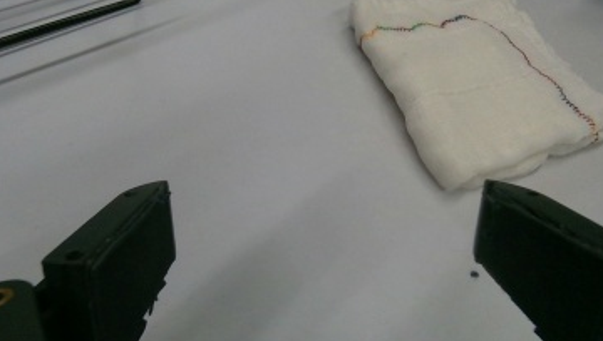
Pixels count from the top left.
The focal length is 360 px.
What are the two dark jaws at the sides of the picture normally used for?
Gripping and picking up objects
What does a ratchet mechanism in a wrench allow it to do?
It lets the wrench turn a fastener in one direction while swinging back freely in the other.
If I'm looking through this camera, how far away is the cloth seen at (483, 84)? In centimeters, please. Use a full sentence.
The distance between the lens and the cloth seen at (483, 84) is 21.3 centimeters.
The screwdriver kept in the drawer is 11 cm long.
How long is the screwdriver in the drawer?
11 cm
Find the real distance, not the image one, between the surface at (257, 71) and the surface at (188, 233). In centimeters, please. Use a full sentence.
Measured in 3D, the distance from the surface at (257, 71) to the surface at (188, 233) is 10.7 centimeters.
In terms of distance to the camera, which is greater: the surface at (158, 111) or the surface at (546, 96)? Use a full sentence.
Between the surface at (158, 111) and the surface at (546, 96), the object deeper in the scene is the surface at (546, 96).
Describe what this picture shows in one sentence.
A folded off-white cloth with a line of multicoloured stitching lies on a pale surface, with two black gripper jaws at the sides of the view.
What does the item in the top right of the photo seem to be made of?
It seems to be made of soft woven fabric.
